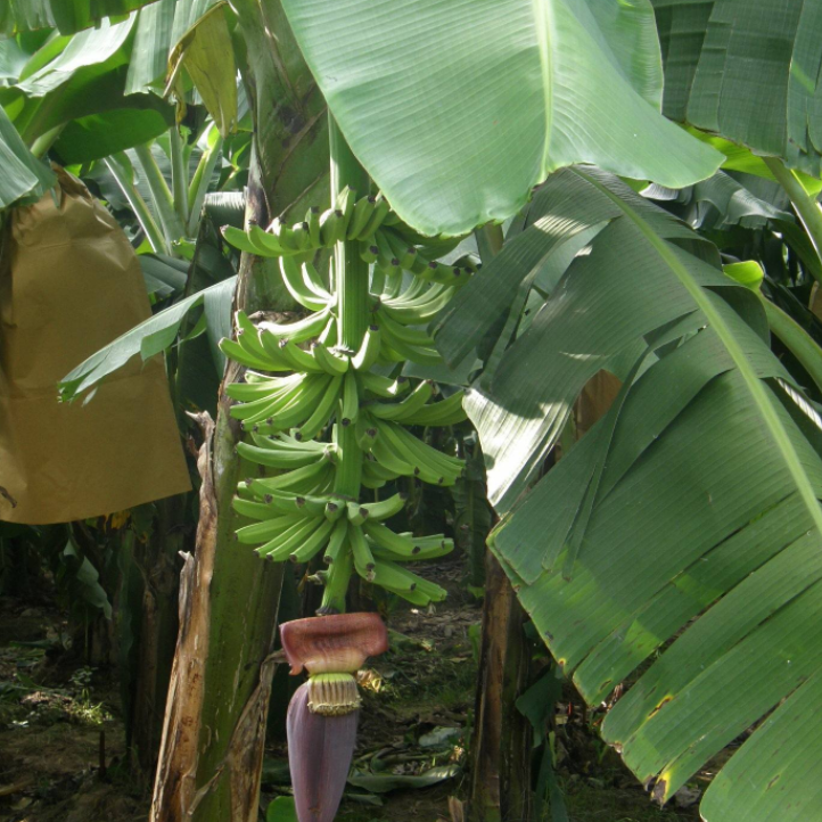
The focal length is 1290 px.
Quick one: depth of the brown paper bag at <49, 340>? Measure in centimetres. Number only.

329.3

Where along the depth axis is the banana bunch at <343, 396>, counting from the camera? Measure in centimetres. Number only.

209.5

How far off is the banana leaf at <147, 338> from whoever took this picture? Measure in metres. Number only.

2.711

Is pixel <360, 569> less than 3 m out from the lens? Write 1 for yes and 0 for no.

1

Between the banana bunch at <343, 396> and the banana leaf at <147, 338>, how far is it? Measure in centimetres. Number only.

76.3

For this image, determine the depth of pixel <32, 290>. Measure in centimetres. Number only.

331.8

